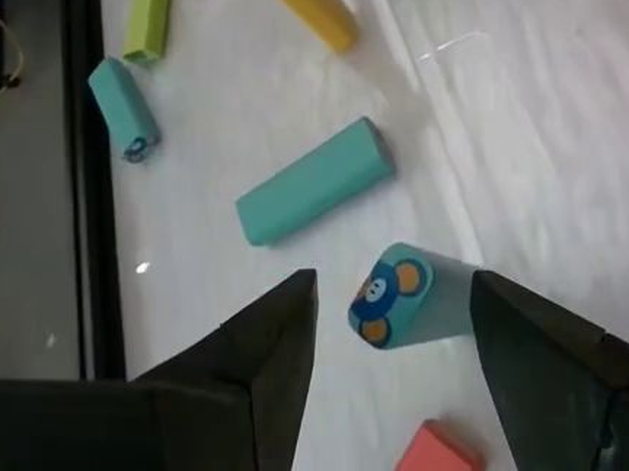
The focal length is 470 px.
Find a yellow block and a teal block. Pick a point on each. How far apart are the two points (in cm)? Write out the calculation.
Yellow block: pixel (331, 28), depth ≈ 21.4 cm
Teal block: pixel (348, 164), depth ≈ 19.3 cm
Gap across the image ≈ 6.5 cm
Depth gap = 21.4 - 19.3 = 2.1 cm
Straight-line distance = √(gap across the image² + depth gap²) = √(6.5² + 2.1²) = 6.8 cm
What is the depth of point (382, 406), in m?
0.186
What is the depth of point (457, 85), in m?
0.195
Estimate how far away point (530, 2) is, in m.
0.185
